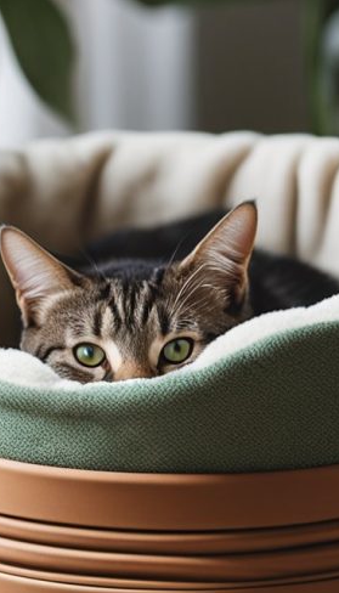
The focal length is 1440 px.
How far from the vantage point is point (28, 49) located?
62.6 inches

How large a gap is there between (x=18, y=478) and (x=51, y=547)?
0.06m

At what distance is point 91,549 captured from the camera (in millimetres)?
1143

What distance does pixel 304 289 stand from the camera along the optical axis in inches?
56.9

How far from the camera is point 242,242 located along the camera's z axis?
4.15ft

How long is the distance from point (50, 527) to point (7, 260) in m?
0.27

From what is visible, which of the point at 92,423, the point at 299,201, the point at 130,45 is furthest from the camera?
the point at 130,45

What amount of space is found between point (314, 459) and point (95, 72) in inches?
57.0

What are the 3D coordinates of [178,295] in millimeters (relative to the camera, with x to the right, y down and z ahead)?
(8, -1, 1295)

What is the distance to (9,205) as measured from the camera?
1.58 meters

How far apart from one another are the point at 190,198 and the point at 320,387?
54 centimetres

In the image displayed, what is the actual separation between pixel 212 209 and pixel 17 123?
0.82 m

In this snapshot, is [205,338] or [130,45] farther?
[130,45]

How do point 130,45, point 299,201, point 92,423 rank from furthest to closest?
point 130,45 > point 299,201 > point 92,423

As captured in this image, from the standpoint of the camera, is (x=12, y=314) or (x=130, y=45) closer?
(x=12, y=314)

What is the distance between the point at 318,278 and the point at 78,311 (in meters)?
0.29

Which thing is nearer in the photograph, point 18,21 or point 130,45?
point 18,21

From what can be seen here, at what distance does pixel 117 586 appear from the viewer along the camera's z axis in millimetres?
1140

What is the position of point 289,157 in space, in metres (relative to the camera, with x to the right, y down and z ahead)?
(0.13, -0.15, 1.57)

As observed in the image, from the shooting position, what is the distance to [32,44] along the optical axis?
159 cm

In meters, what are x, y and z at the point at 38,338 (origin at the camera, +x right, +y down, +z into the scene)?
(-0.12, 0.04, 1.34)

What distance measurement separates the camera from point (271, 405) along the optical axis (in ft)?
3.66

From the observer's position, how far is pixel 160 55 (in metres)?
2.42
